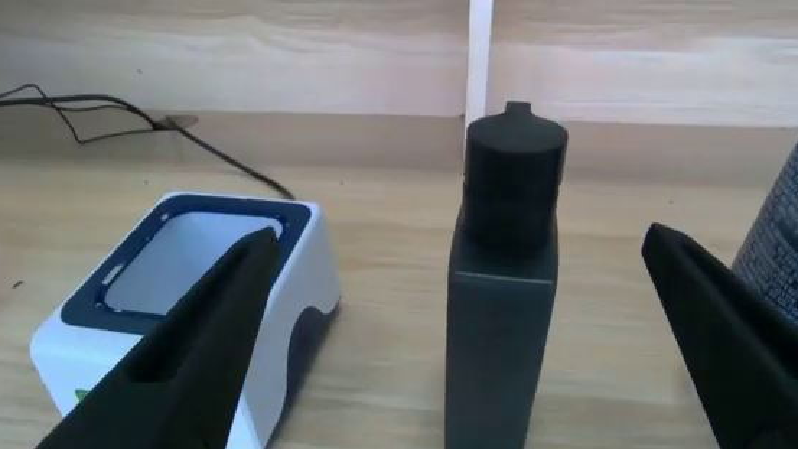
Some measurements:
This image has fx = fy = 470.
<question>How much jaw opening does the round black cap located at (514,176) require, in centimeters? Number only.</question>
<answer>2.7</answer>
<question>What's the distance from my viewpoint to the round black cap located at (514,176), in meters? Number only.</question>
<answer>0.131</answer>
